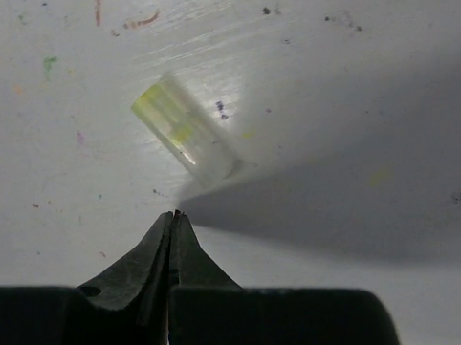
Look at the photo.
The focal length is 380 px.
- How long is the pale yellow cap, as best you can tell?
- 4.2 centimetres
